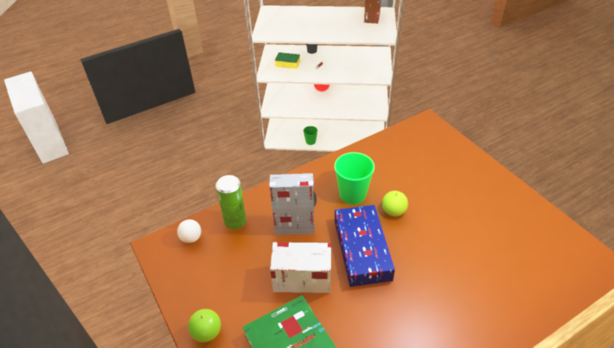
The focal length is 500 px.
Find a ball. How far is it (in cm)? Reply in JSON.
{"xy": [189, 231], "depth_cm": 111.8}
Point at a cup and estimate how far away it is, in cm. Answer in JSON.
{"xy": [353, 170], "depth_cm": 123.5}
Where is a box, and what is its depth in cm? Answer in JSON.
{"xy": [301, 267], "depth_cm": 100.0}
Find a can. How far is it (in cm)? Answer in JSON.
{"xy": [231, 201], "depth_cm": 110.4}
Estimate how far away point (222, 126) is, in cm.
275.1
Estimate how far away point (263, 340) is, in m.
0.951
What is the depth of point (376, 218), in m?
1.134
